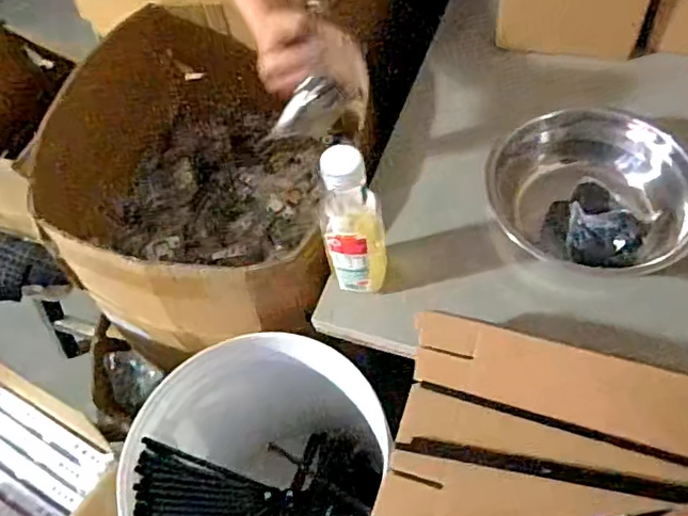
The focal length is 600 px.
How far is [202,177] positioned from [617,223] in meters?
0.71

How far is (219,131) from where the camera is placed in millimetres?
1089

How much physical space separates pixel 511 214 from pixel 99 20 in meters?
0.91

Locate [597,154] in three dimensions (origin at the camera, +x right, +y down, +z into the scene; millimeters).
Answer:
(320, -131, 738)

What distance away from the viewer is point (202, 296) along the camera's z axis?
2.519ft

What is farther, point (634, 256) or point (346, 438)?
point (346, 438)

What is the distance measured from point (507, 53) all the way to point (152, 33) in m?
0.57

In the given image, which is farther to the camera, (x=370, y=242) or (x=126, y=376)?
(x=126, y=376)

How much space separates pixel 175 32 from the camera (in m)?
1.01

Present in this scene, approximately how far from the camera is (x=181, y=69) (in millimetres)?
1040

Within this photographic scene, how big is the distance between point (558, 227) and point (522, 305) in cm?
10.1

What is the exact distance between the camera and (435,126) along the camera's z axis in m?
0.90

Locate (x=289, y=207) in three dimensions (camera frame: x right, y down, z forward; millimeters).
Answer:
(-91, -85, 1027)

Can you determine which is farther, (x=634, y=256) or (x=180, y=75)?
(x=180, y=75)

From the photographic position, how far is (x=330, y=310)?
2.409 ft

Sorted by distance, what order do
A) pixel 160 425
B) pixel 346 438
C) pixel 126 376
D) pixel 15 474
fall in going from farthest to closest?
1. pixel 126 376
2. pixel 346 438
3. pixel 15 474
4. pixel 160 425

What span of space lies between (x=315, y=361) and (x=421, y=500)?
25.9cm

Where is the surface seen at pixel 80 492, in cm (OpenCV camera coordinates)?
(-35.8, 32.0, 85.2)

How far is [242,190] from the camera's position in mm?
1088

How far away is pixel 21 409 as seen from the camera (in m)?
0.93

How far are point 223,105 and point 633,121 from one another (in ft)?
2.23

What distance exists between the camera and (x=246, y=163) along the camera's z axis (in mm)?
1115

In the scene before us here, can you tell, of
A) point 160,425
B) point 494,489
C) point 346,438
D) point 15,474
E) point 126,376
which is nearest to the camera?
point 494,489
